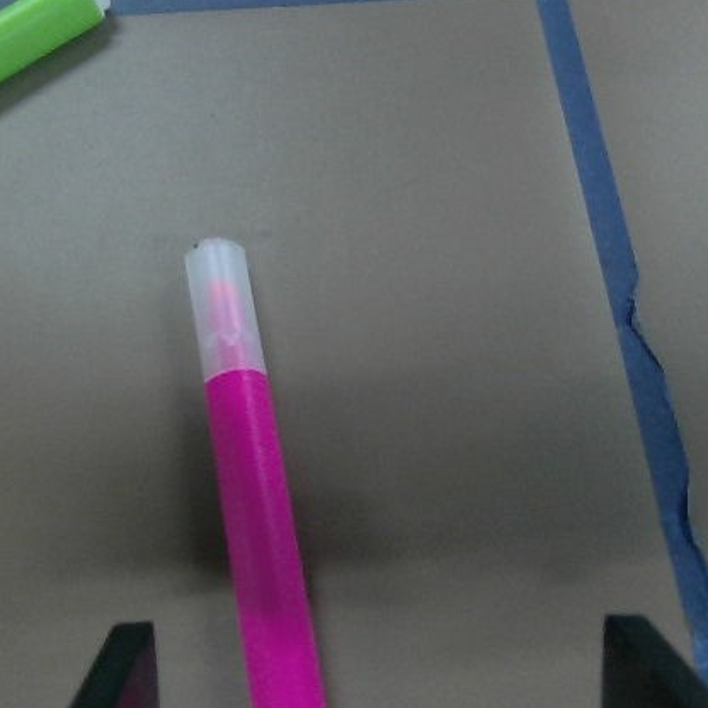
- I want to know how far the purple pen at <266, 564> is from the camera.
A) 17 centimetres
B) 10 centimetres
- A)
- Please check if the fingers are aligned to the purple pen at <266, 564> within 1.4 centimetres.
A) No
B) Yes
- A)
